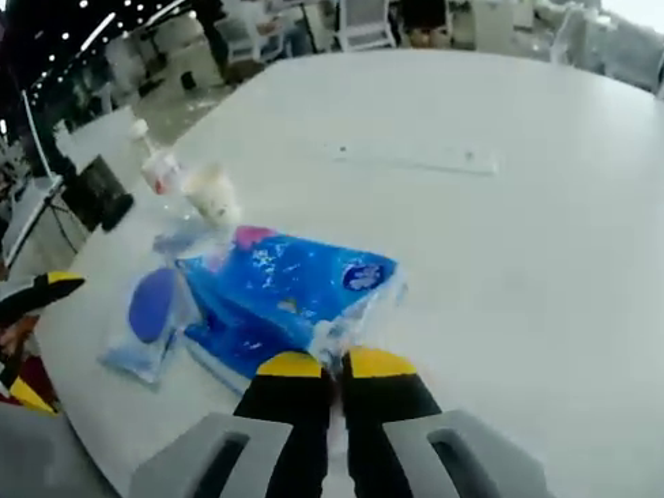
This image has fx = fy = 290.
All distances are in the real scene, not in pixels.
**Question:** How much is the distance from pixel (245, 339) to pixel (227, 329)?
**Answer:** 1.6 cm

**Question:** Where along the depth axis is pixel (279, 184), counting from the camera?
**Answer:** 41.6 cm

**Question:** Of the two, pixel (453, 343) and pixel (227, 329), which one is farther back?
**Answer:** pixel (453, 343)

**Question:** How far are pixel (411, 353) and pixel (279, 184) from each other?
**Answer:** 30.0 cm

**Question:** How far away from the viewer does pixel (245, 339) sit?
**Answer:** 13.9 cm

